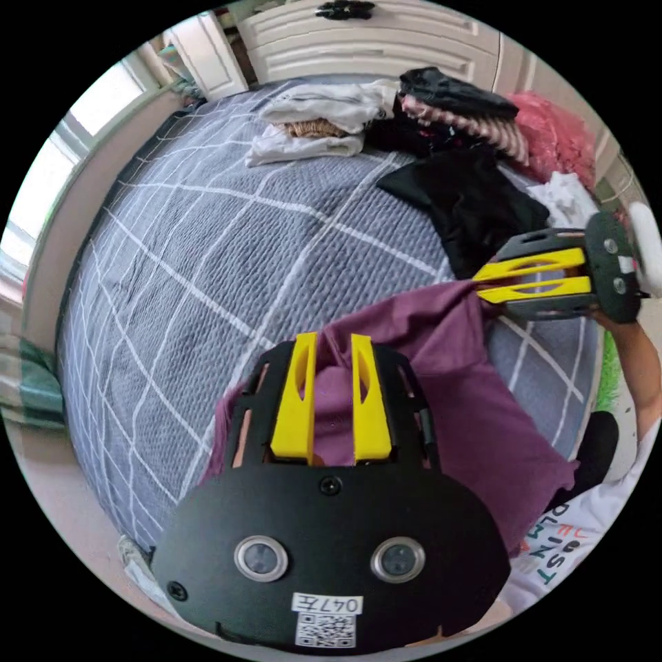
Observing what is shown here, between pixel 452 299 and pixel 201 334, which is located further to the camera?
pixel 201 334

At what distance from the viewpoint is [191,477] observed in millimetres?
213

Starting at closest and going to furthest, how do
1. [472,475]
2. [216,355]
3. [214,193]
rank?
[472,475], [216,355], [214,193]

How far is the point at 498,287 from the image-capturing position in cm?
17.3

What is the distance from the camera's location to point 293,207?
9.91 inches

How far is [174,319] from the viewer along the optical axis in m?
0.259

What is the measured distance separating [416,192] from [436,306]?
15.7cm

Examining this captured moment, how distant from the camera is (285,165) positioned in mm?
270

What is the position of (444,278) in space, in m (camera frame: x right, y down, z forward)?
(0.141, -0.073, 0.216)

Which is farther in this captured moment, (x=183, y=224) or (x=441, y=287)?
(x=183, y=224)

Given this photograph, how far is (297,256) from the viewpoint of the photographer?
0.238m

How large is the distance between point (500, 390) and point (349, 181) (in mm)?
360

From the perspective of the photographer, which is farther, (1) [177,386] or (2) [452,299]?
(1) [177,386]

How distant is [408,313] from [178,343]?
33.3cm

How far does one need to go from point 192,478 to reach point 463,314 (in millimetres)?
453

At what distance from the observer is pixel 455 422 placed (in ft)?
0.582

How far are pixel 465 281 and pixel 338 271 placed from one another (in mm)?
152

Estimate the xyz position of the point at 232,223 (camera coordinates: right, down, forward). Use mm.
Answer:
(-167, -189, 265)

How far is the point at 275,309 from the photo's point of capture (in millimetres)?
234

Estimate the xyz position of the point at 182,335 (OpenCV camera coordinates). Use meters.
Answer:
(-0.237, -0.002, 0.251)

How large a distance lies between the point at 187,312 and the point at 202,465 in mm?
241

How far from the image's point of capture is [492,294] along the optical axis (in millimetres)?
176

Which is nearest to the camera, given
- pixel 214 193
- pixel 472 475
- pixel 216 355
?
pixel 472 475
